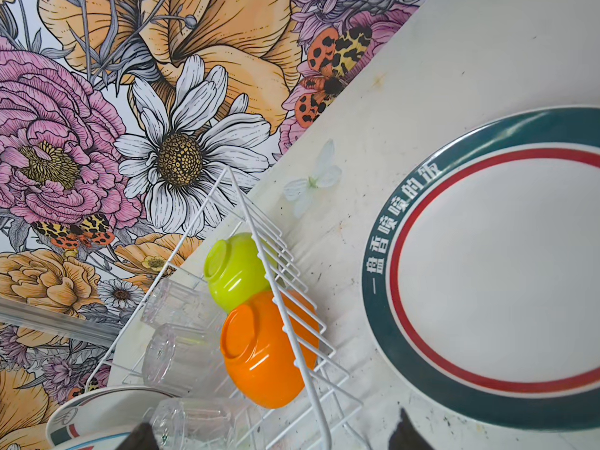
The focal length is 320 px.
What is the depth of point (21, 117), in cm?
49.2
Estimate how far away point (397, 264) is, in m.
0.274
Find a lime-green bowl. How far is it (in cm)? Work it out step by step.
Position in the image: (235, 270)
Edges: (208, 282), (262, 263)
Apparent size = √((262 - 208)² + (282 - 263)²) = 57 px
Actual size ≈ 7.3 cm
Distance from the camera = focal length · actual size / apparent size = 320 · 7.3 / 57 = 41.0 cm
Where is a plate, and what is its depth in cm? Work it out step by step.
Position in the image: (550, 262)
Edges: (548, 109), (548, 429)
Apparent size = 429 - 109 = 320 px
Actual size ≈ 18.7 cm
Distance from the camera = focal length · actual size / apparent size = 320 · 18.7 / 320 = 18.7 cm
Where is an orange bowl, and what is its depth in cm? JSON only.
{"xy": [257, 351], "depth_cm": 28.8}
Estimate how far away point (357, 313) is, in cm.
31.1
